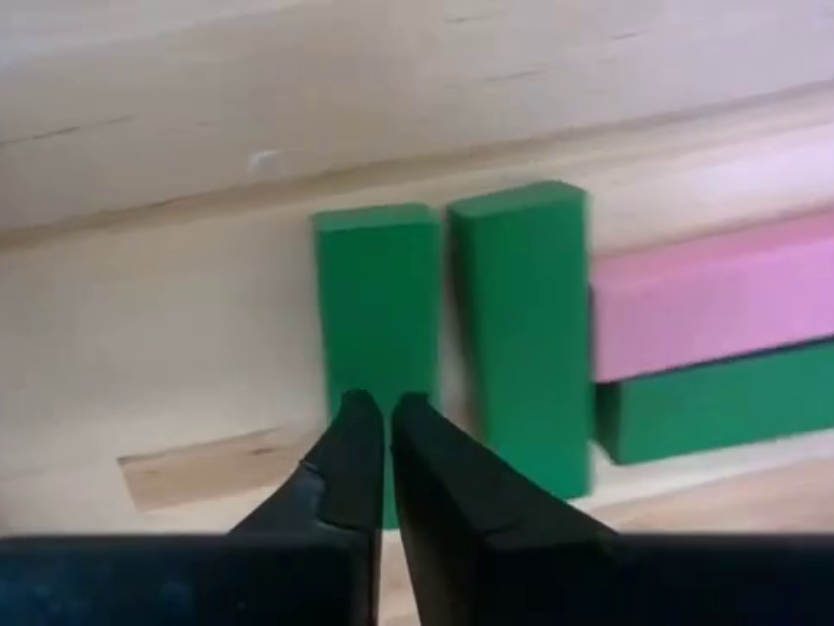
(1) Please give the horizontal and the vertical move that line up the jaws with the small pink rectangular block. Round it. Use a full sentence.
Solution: The in-plane displacement between the gripper axis and the small pink rectangular block amounts to 8 centimeters to the right and 2 centimeters up.
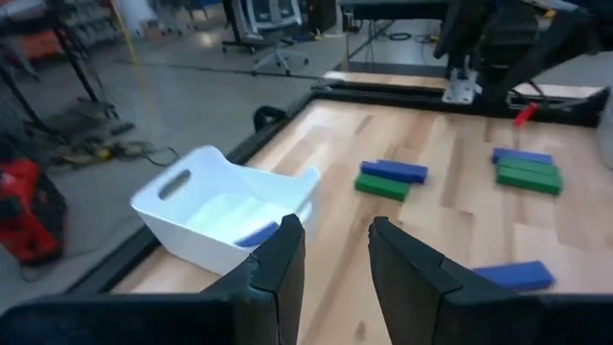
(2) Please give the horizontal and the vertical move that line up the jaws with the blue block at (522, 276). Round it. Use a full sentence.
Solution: The in-plane displacement between the gripper axis and the blue block at (522, 276) amounts to 20 centimeters to the right and 14 centimeters down.
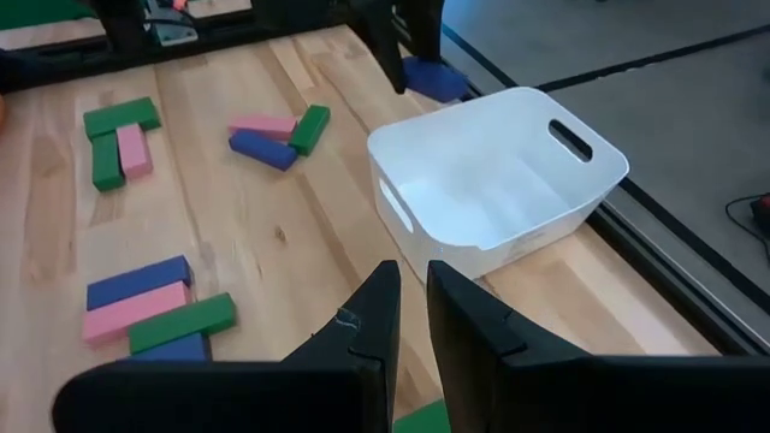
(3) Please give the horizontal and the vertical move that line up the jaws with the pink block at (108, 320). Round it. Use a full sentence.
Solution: The in-plane displacement between the gripper axis and the pink block at (108, 320) amounts to 22 centimeters to the left and 12 centimeters down.
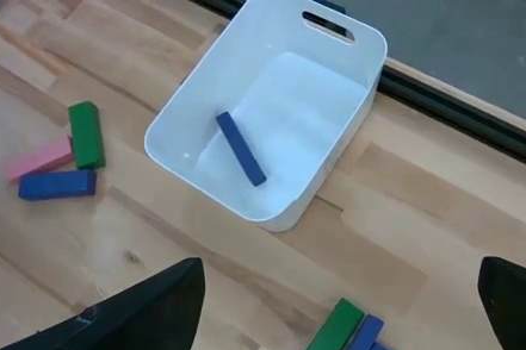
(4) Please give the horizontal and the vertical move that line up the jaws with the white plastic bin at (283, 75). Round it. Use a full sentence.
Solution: The in-plane displacement between the gripper axis and the white plastic bin amounts to 4 centimeters to the left and 5 centimeters up.
